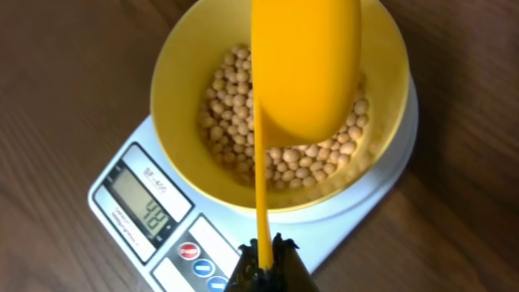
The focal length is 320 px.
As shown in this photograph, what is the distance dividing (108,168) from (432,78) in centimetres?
23.3

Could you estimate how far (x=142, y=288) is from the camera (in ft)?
0.741

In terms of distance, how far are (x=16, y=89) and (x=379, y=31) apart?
317mm

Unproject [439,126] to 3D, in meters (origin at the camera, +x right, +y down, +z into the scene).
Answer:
(0.114, -0.012, 0.205)

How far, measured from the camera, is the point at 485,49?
209 millimetres

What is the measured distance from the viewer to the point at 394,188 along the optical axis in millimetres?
202

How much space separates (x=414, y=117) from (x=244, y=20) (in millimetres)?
110

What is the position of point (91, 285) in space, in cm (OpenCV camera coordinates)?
(-12.4, 10.4, 23.5)

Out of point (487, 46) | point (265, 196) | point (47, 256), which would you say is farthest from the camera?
point (47, 256)

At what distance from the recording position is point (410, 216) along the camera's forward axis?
196mm

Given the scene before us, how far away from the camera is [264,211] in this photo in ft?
0.271

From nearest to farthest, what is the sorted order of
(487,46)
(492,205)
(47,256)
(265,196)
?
(265,196), (492,205), (487,46), (47,256)

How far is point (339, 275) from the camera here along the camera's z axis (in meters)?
0.198

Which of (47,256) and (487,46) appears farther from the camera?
(47,256)

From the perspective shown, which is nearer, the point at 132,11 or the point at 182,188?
the point at 182,188

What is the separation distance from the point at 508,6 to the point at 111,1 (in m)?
0.310

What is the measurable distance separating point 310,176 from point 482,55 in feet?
0.471

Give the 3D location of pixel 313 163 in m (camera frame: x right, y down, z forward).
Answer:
(0.029, 0.009, 0.175)

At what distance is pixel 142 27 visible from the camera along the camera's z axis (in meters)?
0.280

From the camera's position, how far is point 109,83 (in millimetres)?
274

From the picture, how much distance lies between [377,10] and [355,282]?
6.00 inches

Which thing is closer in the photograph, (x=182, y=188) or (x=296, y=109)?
(x=296, y=109)

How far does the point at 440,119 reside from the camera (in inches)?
8.09
